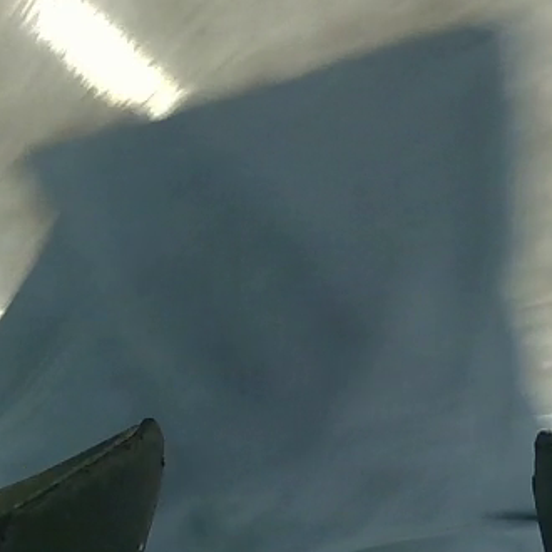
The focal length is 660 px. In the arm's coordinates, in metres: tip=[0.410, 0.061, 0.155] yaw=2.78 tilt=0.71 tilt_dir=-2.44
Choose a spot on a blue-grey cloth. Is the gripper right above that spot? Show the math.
Blue-grey cloth: pixel (268, 276)
Where the gripper would land: (229, 322)
Gap right in the picture ≈ 0.017 m
Gap up in the picture ≈ 0.019 m
Picture right, in the arm's axes = (cos(yaw), sin(yaw)) = (cos(2.78), sin(2.78)) = (-0.935, 0.354)
Picture up, in the arm's axes = (-sin(yaw), cos(yaw)) = (-0.354, -0.935)
Move = gap right * picture right + gap up * picture up = 0.017 * (-0.935, 0.354) + 0.019 * (-0.354, -0.935) = (-0.023, -0.012) m
Target = tip + move = (0.410, 0.061) + (-0.023, -0.012) = (0.387, 0.049) m
Distance to move = sqrt((-0.023)^2 + (-0.012)^2) = 0.026 m
Lined up (within 0.02 m)? 0.026 >= 0.02, so no
